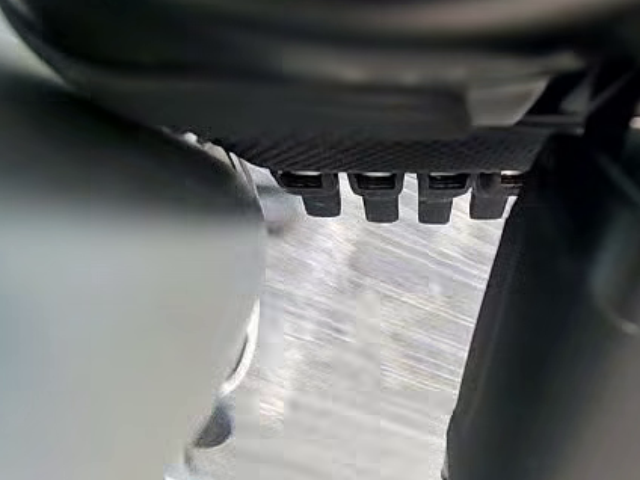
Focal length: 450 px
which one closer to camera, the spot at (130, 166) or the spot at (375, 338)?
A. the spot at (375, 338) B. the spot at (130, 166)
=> B. the spot at (130, 166)
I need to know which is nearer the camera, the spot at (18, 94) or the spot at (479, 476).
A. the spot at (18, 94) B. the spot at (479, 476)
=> B. the spot at (479, 476)
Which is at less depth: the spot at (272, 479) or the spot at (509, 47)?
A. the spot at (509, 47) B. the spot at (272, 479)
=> A. the spot at (509, 47)
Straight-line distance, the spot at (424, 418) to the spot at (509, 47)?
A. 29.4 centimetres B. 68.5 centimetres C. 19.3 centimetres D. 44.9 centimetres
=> B. 68.5 centimetres
